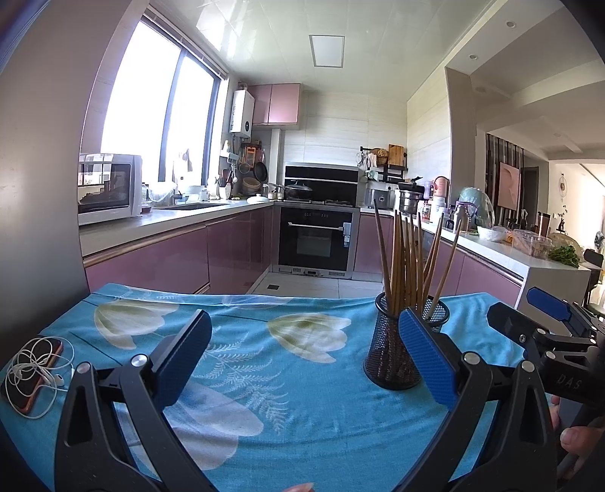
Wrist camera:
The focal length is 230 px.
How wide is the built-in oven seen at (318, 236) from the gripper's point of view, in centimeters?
It's about 85.2 cm across.
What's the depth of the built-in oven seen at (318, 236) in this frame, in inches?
About 98.9 in from the camera.
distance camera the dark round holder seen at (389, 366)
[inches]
Roughly 8.9 in from the viewpoint.
